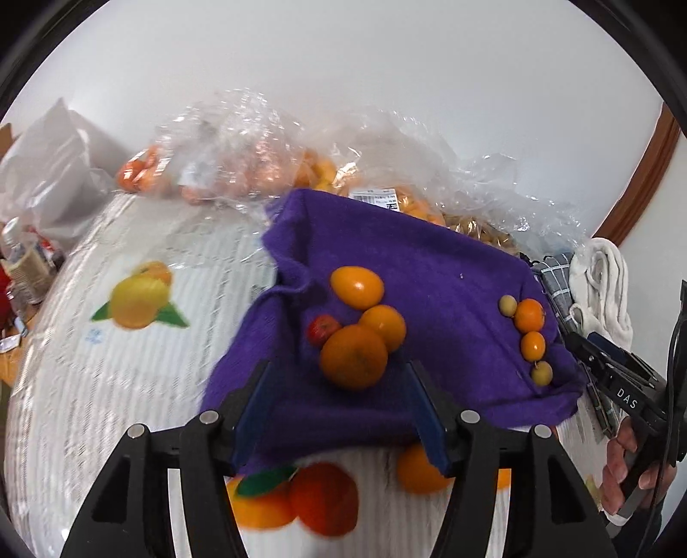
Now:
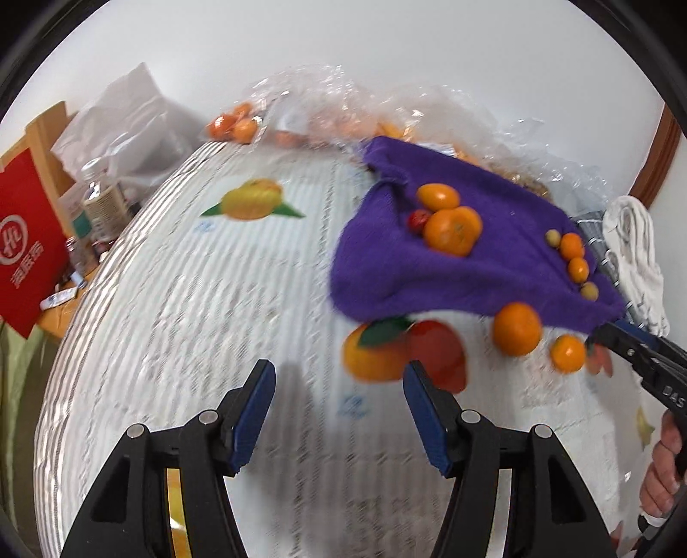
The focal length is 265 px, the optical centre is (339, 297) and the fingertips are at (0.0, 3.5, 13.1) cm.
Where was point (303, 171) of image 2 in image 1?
[201, 246]
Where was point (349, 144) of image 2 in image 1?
[262, 202]
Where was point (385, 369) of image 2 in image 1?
[262, 519]
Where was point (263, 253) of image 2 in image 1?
[144, 379]
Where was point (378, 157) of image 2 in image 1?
[281, 238]
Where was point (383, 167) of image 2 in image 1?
[279, 260]
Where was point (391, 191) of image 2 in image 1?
[280, 302]
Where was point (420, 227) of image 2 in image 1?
[319, 344]
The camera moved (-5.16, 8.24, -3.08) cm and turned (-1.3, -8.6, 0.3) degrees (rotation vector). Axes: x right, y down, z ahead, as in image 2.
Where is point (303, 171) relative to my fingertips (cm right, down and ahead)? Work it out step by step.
In image 1: (201, 246)
Lens distortion: too large to triangulate
Depth ≈ 25.4 cm
Right of the camera ≈ -3.8 cm
Down from the camera ≈ -13.3 cm
From the fingertips = (right, down, depth) − fingertips = (-3.8, -13.3, 25.4) − (0.0, 3.5, 13.1) = (-3.8, -16.8, 12.3) cm
Between the fingers? no
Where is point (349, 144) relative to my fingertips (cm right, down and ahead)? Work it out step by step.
In image 1: (262, 202)
Lens distortion: too large to triangulate
Depth ≈ 26.2 cm
Right of the camera ≈ 1.1 cm
Down from the camera ≈ -17.2 cm
From the fingertips = (right, down, depth) − fingertips = (1.1, -17.2, 26.2) − (0.0, 3.5, 13.1) = (1.1, -20.7, 13.1) cm
Between the fingers? no
